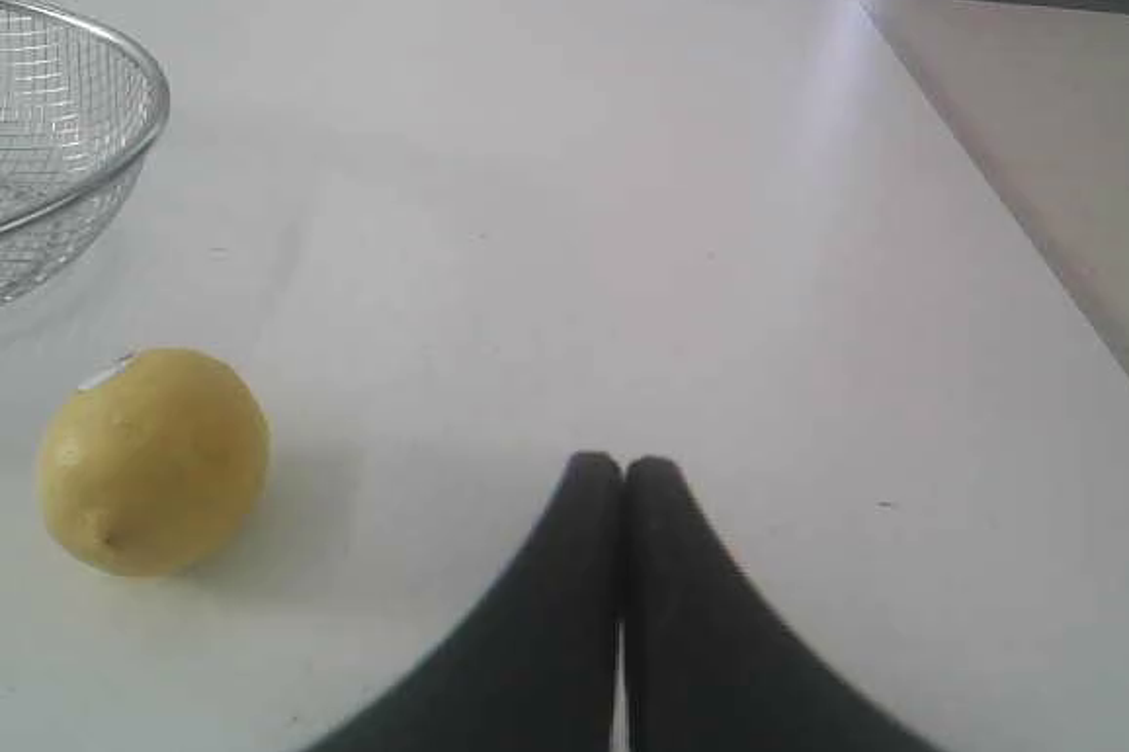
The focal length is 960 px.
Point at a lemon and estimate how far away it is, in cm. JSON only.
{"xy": [151, 459], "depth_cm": 25.3}
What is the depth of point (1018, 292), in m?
0.43
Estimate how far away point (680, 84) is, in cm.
56.8
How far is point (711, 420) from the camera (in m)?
0.34
